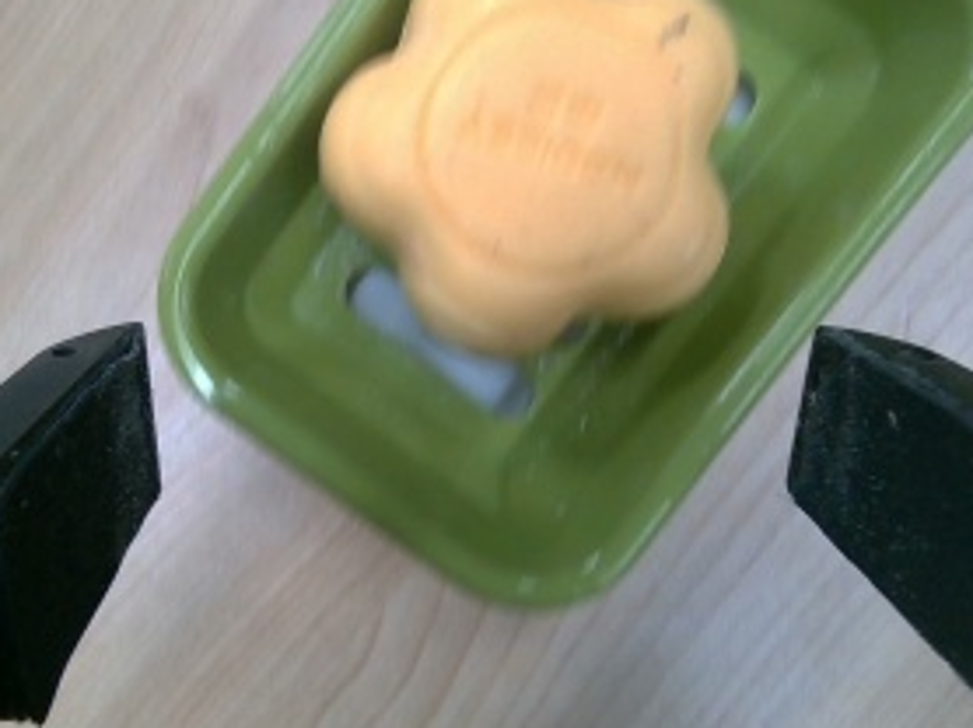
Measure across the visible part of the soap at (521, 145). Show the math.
True span ~ 5.9 cm
Endpoints: (344, 85), (725, 215)
Span in pixels = sqrt((725 - 344)**2 + (215 - 85)**2) = 403 px
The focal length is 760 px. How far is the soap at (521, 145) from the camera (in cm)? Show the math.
Depth = focal length * true span / span in pixels = 760 * 5.9 / 403 = 11.1 cm
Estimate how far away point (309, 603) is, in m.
0.159
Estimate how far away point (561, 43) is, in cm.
10.3
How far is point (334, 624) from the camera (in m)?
0.159
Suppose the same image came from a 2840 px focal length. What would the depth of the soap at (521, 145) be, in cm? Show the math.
Depth = focal length * true span / span in pixels = 2840 * 5.9 / 403 = 41.6 cm
